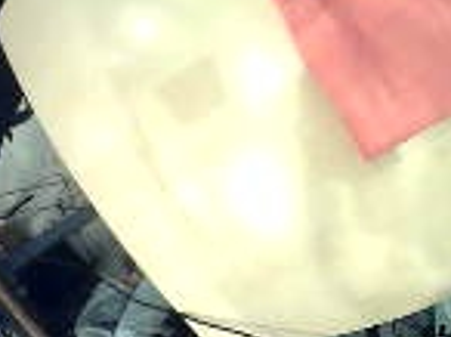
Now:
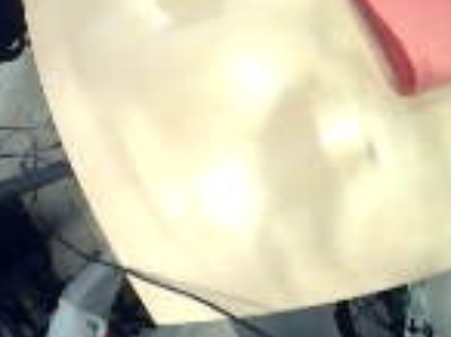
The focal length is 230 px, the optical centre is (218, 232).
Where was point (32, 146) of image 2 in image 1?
[63, 194]
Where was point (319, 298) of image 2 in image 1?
[355, 324]
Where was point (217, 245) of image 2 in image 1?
[259, 296]
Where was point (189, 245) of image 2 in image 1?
[235, 297]
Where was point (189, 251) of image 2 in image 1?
[236, 302]
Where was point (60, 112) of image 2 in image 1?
[95, 201]
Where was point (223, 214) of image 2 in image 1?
[260, 273]
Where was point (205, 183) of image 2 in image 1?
[240, 252]
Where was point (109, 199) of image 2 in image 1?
[159, 268]
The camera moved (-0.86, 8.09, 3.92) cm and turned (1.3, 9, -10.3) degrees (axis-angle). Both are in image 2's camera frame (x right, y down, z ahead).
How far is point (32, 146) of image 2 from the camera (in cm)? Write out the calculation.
Match in image 1: (63, 194)
Lens distortion: too large to triangulate
Depth ≈ 118.8 cm
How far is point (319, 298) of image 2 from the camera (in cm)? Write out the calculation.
Match in image 1: (355, 324)
Lens distortion: too large to triangulate
Depth ≈ 25.8 cm
